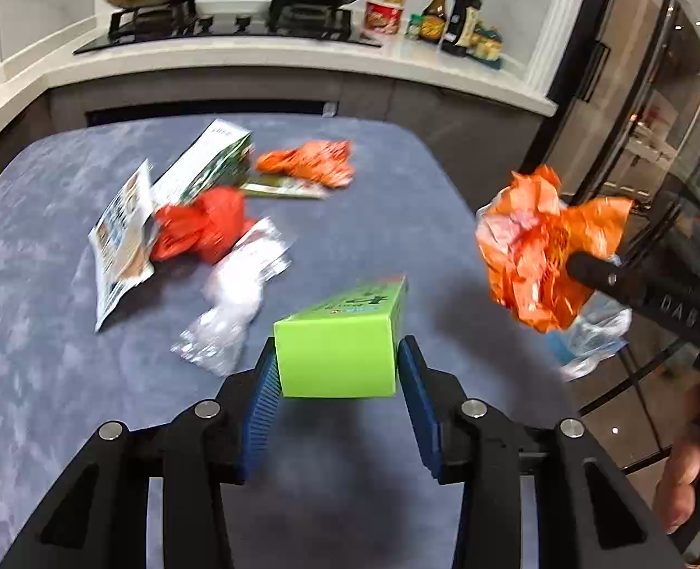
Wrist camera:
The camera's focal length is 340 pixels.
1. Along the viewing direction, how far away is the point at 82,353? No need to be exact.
19 cm
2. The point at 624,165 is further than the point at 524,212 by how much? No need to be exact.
204 cm
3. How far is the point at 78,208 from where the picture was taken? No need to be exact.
28 cm
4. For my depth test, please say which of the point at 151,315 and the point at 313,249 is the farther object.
the point at 313,249
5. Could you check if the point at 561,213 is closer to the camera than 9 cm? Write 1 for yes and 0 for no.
0
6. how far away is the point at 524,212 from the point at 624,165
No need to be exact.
335 cm
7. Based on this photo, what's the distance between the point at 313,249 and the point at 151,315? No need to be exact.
15 cm
